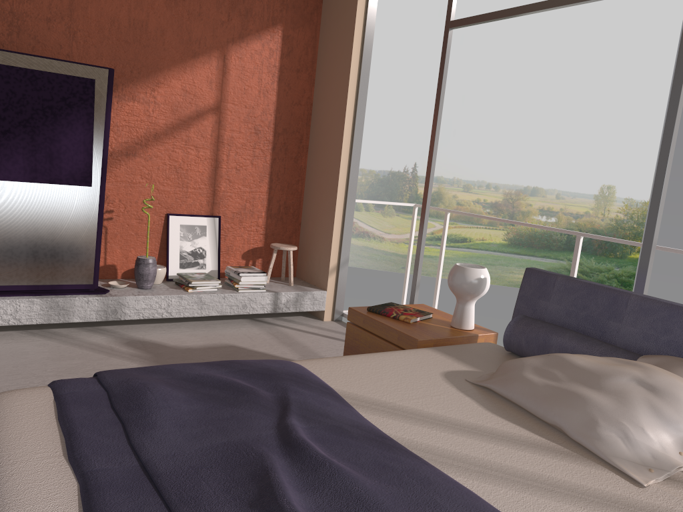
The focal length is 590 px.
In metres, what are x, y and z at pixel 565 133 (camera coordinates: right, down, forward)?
(7.85, -4.32, 20.74)

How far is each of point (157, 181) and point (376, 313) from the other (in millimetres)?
2426

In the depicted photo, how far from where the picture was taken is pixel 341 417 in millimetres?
1829

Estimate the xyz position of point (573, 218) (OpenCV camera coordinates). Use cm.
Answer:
(829, -134, 2109)

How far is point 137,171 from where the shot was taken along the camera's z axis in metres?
4.68

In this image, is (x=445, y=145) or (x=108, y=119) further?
(x=445, y=145)

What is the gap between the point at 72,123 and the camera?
13.1 feet

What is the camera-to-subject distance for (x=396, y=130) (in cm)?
2145

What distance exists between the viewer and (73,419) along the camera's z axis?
1637 mm

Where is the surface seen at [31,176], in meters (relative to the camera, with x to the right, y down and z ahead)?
(-2.05, -0.53, 3.90)

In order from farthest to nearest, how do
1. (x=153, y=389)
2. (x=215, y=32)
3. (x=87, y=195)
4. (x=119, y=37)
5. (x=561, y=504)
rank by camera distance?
(x=215, y=32)
(x=119, y=37)
(x=87, y=195)
(x=153, y=389)
(x=561, y=504)

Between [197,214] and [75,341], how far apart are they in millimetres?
1497

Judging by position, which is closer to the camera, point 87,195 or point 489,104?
point 87,195

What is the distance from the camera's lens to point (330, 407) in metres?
1.89

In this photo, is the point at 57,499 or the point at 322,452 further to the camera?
the point at 322,452

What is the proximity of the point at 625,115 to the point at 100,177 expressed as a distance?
20378 mm

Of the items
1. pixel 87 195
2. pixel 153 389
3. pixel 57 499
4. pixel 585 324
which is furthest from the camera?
pixel 87 195

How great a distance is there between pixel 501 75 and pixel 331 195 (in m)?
17.6

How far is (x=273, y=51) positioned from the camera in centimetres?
510

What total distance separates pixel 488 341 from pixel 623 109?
2020 centimetres

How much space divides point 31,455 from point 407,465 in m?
0.95

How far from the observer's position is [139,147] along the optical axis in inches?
183

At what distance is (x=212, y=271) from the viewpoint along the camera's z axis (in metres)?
5.07
